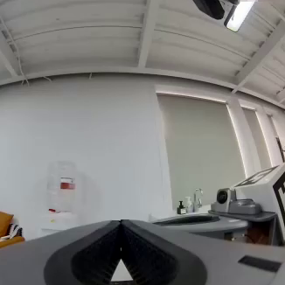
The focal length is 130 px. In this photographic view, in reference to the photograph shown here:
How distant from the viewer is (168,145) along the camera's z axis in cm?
175.7

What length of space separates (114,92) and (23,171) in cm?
159.7

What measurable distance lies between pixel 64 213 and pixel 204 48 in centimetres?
280.1

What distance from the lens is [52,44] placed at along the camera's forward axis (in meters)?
1.387

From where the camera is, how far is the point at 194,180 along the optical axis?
1651mm

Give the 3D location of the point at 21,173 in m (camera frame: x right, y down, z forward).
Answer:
(-1.397, 0.348, 1.121)

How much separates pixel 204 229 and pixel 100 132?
1.544 m

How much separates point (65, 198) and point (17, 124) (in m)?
1.350

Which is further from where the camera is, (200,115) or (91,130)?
(200,115)

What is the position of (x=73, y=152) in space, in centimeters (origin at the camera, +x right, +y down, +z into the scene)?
(-78.6, 10.8, 136.1)

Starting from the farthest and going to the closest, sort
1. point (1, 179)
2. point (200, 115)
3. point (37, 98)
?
point (200, 115) > point (37, 98) > point (1, 179)

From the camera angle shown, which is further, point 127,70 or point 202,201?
point 127,70

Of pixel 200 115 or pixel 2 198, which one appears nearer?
pixel 2 198

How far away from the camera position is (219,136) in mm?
2069

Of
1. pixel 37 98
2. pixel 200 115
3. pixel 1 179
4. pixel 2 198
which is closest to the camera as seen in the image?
pixel 2 198

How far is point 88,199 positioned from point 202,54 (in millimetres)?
2623

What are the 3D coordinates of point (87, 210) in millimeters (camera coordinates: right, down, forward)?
(-552, 696, 1162)

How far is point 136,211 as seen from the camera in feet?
4.170

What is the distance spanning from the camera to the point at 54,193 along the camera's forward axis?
926 mm

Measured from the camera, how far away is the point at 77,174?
128.0 centimetres

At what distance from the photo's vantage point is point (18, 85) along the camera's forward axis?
62.21 inches

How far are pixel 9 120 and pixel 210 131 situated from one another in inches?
120.45

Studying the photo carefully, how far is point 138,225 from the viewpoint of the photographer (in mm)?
96
